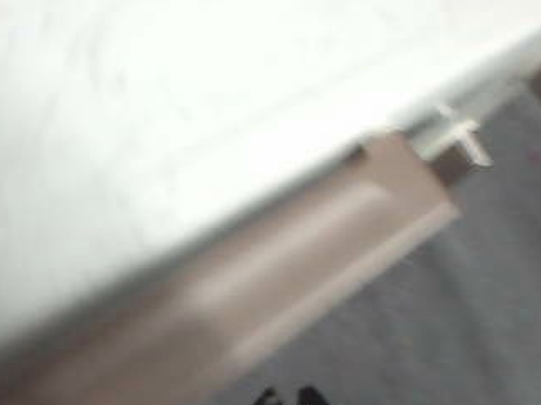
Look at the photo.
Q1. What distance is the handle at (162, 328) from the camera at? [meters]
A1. Approximately 0.154 metres

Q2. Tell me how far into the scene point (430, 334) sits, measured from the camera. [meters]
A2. Approximately 0.401 metres

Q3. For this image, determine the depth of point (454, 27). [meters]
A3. Approximately 0.198 metres

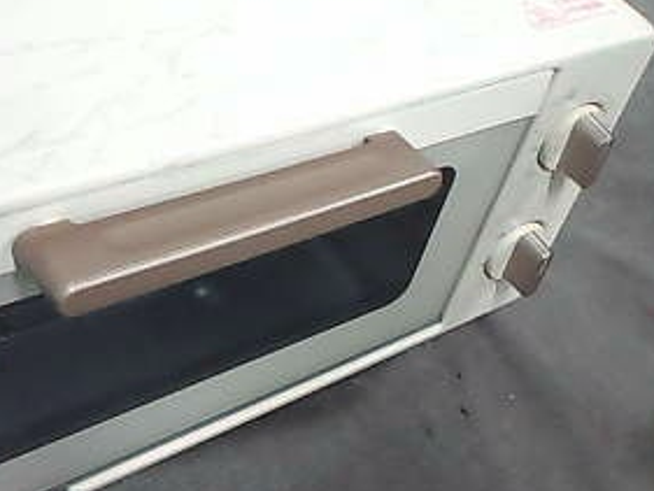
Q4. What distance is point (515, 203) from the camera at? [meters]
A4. Approximately 0.473 metres

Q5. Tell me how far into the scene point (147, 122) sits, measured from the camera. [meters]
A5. Approximately 0.326 metres

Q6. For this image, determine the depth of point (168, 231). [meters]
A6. Approximately 0.314 metres

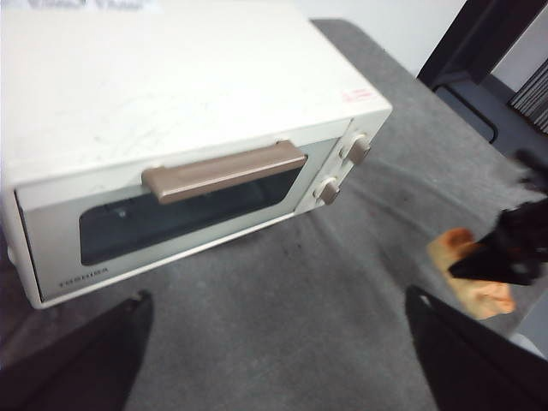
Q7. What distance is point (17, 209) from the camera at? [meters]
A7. Approximately 0.235 metres

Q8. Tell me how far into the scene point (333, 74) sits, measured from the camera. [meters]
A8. Approximately 0.417 metres

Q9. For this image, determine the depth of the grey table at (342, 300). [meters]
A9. Approximately 0.495 metres

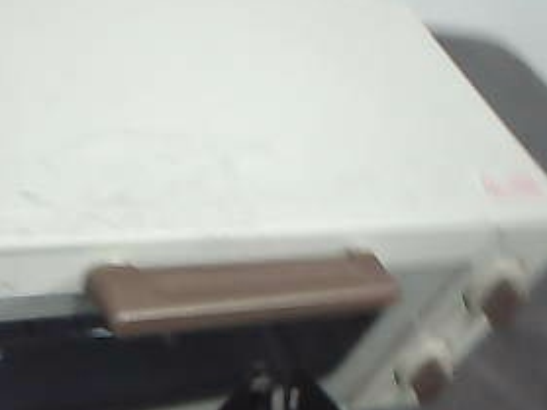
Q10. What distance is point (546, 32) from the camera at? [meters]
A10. Approximately 1.250 metres

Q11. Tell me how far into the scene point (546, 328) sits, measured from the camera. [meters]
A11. Approximately 0.754 metres

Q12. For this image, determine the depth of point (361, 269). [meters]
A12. Approximately 0.381 metres

